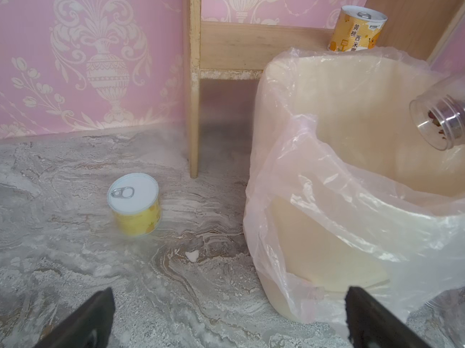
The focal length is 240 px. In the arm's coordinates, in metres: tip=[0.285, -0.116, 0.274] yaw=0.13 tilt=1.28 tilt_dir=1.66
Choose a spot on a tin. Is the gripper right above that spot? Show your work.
Tin: at (133, 205)
Where the gripper would land: below the image
Error right in the image: about -0.117 m
Error up in the image: about 0.185 m
Image right, in the arm's axes = (cos(yaw), sin(yaw)) = (cos(0.13), sin(0.13)) = (0.992, 0.130)
Image up, in the arm's axes = (-sin(yaw), cos(yaw)) = (-0.130, 0.992)
Move = error right * image right + error up * image up = -0.117 * (0.992, 0.130) + 0.185 * (-0.130, 0.992) = (-0.140, 0.168) m
Goal = tip + move = (0.285, -0.116) + (-0.140, 0.168) = (0.145, 0.052) m
Length of the move = sqrt((-0.140)^2 + 0.168^2) = 0.219 m
Lined up (within 0.02 m)? 0.219 >= 0.02, so no
